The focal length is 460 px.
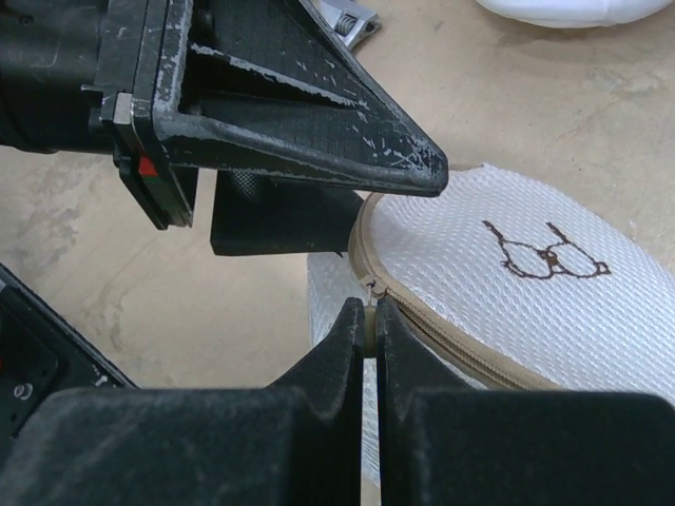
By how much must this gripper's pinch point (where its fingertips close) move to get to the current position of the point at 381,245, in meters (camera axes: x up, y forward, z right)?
(0.020, 0.012, 0.005)

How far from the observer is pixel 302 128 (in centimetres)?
12.9

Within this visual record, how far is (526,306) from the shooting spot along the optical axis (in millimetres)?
159

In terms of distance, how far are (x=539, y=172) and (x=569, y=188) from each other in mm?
22

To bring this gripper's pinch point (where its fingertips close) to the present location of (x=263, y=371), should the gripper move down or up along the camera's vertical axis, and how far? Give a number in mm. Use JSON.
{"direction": "down", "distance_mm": 66}

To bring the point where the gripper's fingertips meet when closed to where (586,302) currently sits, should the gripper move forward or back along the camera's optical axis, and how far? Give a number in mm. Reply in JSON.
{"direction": "forward", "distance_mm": 21}

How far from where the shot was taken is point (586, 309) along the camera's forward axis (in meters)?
0.167

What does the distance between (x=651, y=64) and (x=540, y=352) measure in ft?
0.849

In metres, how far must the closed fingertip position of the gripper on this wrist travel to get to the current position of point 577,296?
0.086

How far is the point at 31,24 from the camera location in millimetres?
140

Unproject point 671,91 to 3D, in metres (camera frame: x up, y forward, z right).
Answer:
(0.105, 0.279, 0.216)

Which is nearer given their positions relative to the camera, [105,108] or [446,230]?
[105,108]

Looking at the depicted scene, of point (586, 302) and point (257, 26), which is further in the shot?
point (586, 302)

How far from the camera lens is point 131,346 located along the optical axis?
14.97 inches

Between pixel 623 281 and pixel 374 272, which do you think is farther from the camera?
pixel 623 281

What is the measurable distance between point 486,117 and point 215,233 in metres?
0.223

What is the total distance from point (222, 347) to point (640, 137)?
32.1 cm

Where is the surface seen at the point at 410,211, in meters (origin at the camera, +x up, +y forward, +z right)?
(0.017, 0.184, 0.030)

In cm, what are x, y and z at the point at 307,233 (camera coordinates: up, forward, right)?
(0.8, 19.4, -1.2)

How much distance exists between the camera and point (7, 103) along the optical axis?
148 millimetres

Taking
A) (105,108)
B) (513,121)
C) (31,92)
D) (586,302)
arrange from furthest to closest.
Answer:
(513,121) > (586,302) > (31,92) > (105,108)

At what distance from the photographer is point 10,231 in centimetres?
49.4

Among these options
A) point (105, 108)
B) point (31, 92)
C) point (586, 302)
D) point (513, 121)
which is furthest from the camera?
point (513, 121)

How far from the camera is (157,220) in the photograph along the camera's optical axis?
172 mm

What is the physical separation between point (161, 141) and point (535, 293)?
0.442 feet

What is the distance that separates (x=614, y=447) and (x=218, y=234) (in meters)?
0.181

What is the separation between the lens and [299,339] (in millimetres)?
323
